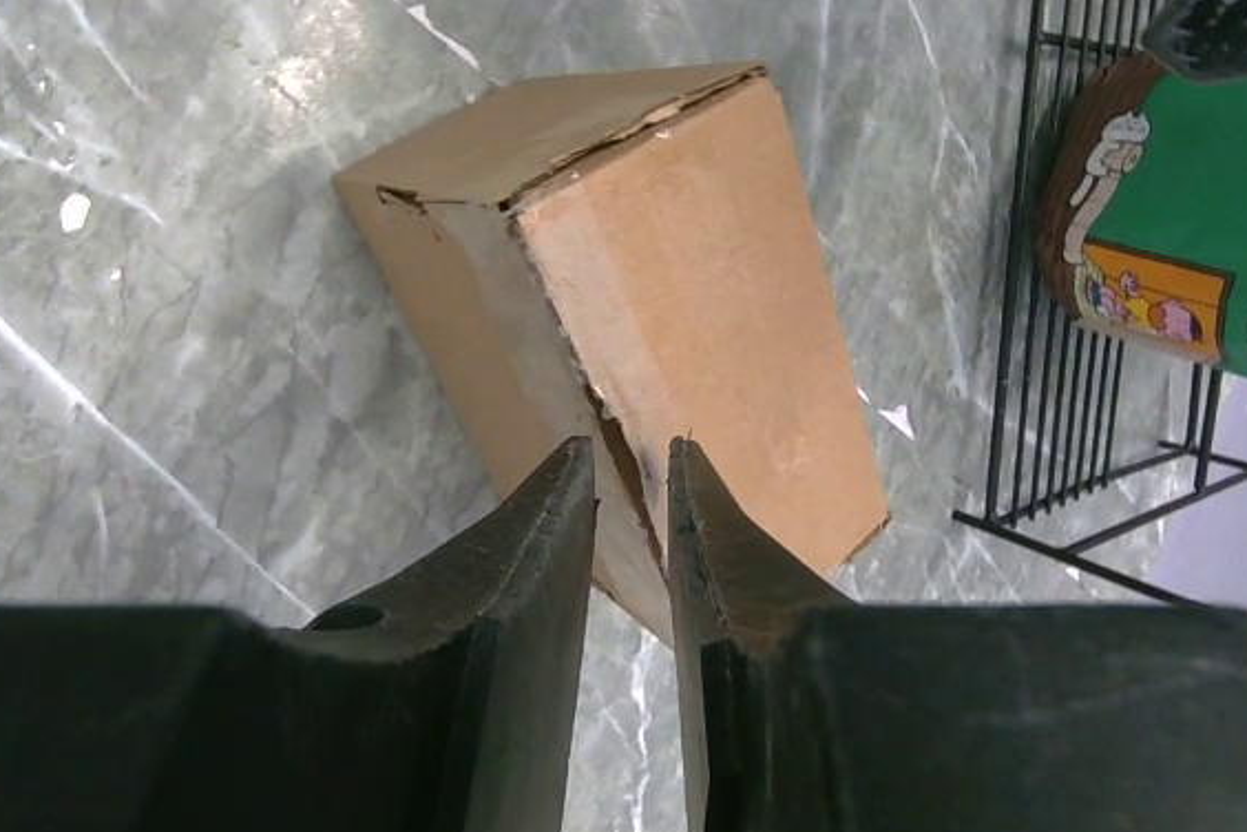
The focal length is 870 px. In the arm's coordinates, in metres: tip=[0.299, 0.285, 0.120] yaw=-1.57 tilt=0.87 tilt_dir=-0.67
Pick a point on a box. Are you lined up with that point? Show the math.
Box: pixel (593, 242)
Spot straight below the gripper: (525, 402)
Error right in the picture: about -0.004 m
Error up in the picture: about 0.037 m
Picture right, in the arm's axes = (cos(yaw), sin(yaw)) = (cos(-1.57), sin(-1.57)) = (0.001, -1.000)
Picture up, in the arm's axes = (-sin(yaw), cos(yaw)) = (1.000, 0.001)
Move = error right * picture right + error up * picture up = -0.004 * (0.001, -1.000) + 0.037 * (1.000, 0.001) = (0.037, 0.004) m
New position = tip + move = (0.299, 0.285) + (0.037, 0.004) = (0.336, 0.289) m
Length of the move = sqrt(0.037^2 + 0.004^2) = 0.037 m
Lined up (within 0.02 m)? 0.037 >= 0.02, so no
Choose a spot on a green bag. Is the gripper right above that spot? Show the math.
Green bag: pixel (1195, 217)
Spot straight below the gripper: (525, 402)
Error right in the picture: about 0.267 m
Error up in the picture: about 0.026 m
Picture right, in the arm's axes = (cos(yaw), sin(yaw)) = (cos(-1.57), sin(-1.57)) = (0.001, -1.000)
Picture up, in the arm's axes = (-sin(yaw), cos(yaw)) = (1.000, 0.001)
Move = error right * picture right + error up * picture up = 0.267 * (0.001, -1.000) + 0.026 * (1.000, 0.001) = (0.026, -0.267) m
New position = tip + move = (0.299, 0.285) + (0.026, -0.267) = (0.325, 0.018) m
Length of the move = sqrt(0.026^2 + (-0.267)^2) = 0.268 m
Lined up (within 0.02 m)? 0.268 >= 0.02, so no
